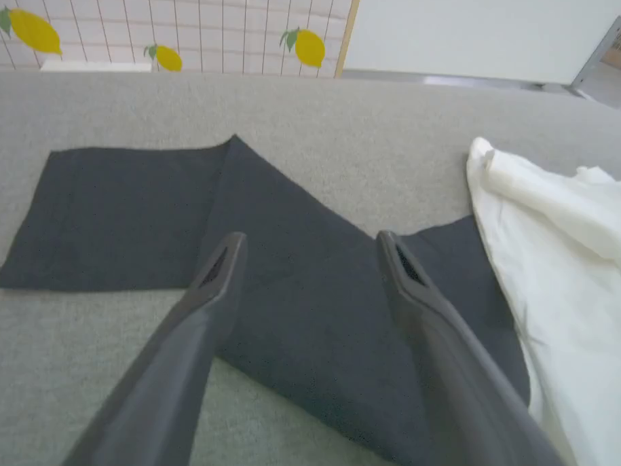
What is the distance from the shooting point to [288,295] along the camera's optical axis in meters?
0.165

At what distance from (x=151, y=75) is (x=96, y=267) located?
216 mm

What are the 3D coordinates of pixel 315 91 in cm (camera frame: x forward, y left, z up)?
(32.1, -0.5, 14.0)

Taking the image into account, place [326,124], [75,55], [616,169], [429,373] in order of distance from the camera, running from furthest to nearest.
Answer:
[75,55]
[616,169]
[326,124]
[429,373]

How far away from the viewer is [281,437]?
0.131 meters

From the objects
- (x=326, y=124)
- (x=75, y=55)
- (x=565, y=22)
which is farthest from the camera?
(x=565, y=22)

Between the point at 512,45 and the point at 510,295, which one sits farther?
the point at 512,45

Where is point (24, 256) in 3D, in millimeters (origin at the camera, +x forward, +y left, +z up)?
(151, 137, -11)

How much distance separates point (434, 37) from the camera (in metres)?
1.050

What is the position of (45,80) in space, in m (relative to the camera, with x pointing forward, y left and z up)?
(0.255, 0.220, 0.126)

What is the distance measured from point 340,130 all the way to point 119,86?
0.191 metres

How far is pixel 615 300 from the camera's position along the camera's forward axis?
0.645 ft

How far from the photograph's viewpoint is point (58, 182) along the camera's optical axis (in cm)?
18.2

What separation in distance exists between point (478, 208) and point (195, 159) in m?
0.194

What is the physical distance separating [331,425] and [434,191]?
0.173 metres

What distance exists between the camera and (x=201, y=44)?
2.370 feet

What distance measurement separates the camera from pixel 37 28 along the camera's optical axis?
60.5 centimetres

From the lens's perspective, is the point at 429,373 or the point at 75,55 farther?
the point at 75,55

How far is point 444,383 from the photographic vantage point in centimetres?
7.0

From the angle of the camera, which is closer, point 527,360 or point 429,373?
point 429,373

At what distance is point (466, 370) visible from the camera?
70mm

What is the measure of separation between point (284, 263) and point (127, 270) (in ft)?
0.251

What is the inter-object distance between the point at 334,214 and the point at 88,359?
0.472 feet
